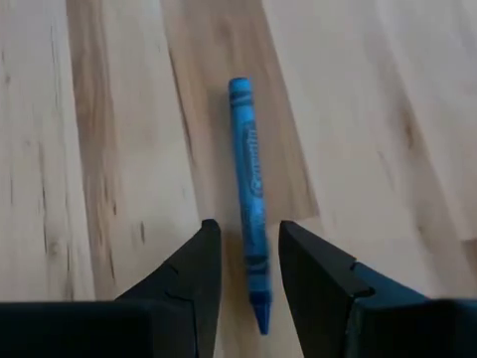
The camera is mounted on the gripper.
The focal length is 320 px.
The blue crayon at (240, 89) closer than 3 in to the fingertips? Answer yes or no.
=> yes
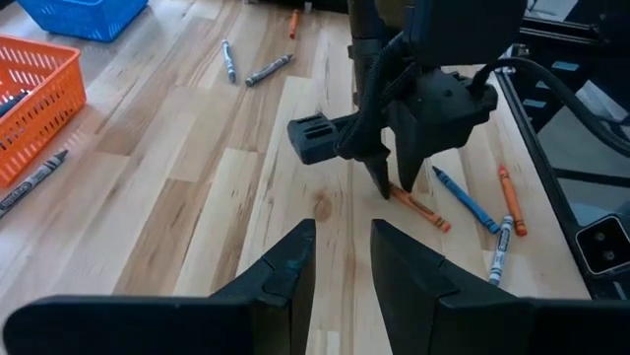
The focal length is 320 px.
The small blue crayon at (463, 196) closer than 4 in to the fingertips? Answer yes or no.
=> no
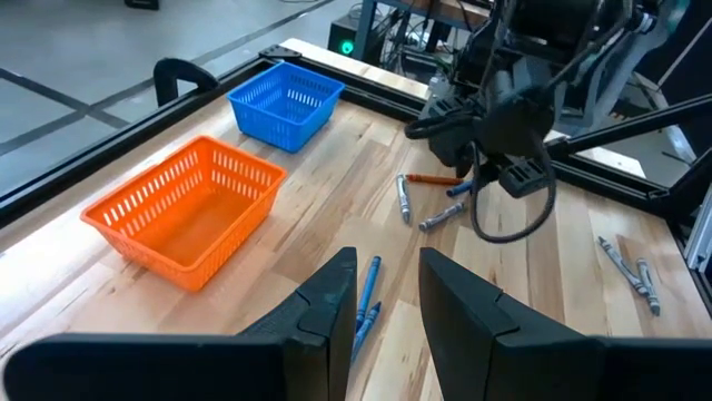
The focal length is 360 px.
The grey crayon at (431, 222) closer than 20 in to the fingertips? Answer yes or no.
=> yes
